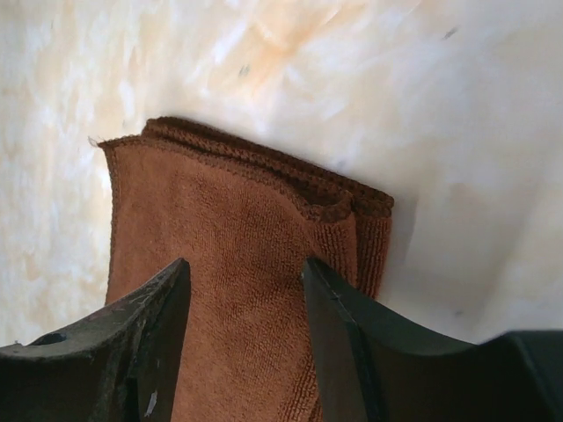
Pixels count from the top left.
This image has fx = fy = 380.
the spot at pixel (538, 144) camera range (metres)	0.111
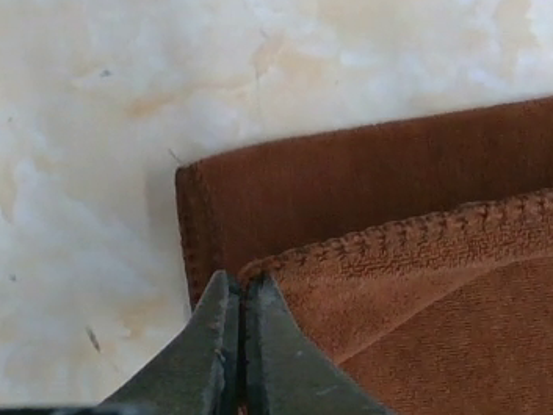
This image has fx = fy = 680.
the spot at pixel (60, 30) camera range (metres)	0.233
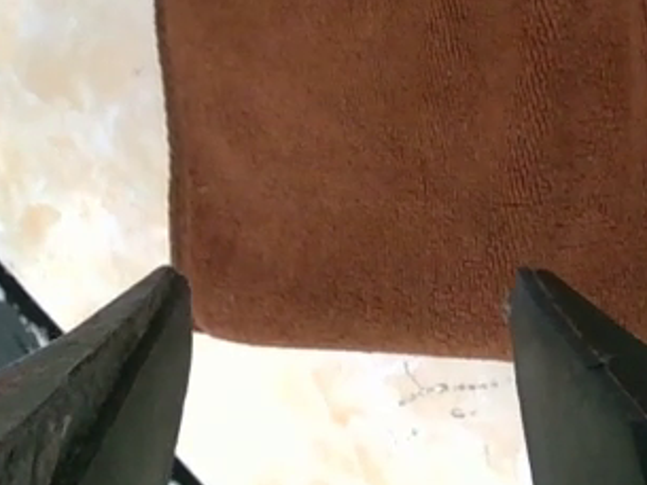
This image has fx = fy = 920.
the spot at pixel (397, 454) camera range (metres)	0.261
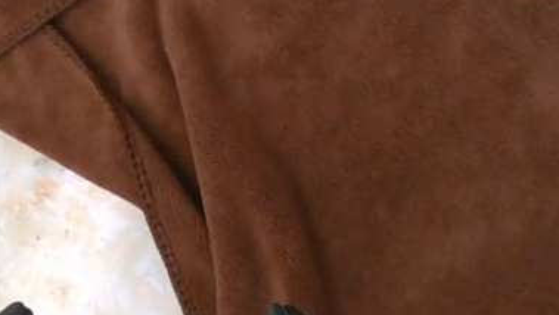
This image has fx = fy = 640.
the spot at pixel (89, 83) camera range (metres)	0.291
